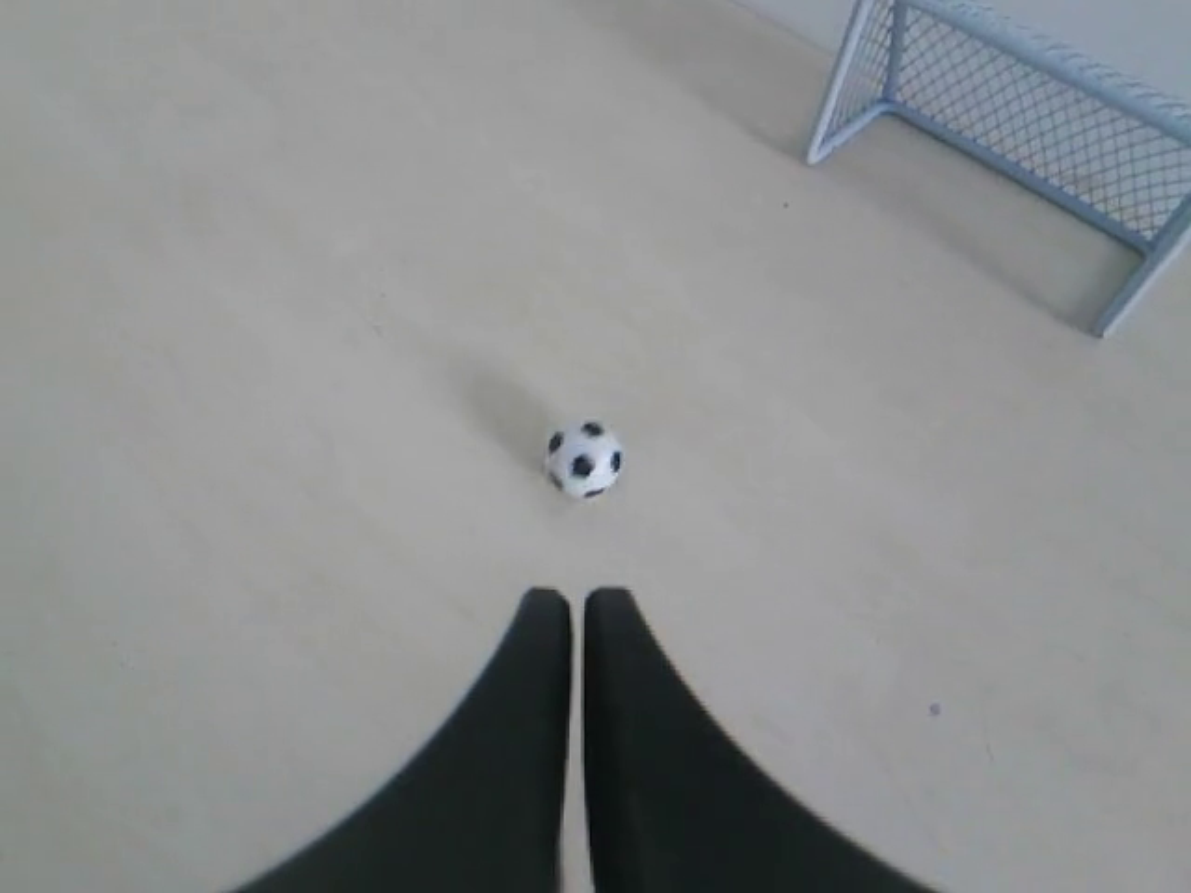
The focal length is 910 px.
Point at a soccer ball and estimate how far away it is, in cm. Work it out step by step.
Location: (585, 451)
Edge pixels: (546, 459), (620, 459)
Size in the image = 620 - 546 = 74 px
Real size ~ 3.5 cm
Depth = focal length * real size / size in the image = 910 * 3.5 / 74 = 43.0 cm
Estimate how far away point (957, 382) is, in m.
0.49
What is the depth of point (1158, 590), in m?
0.43
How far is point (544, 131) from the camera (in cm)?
59.5
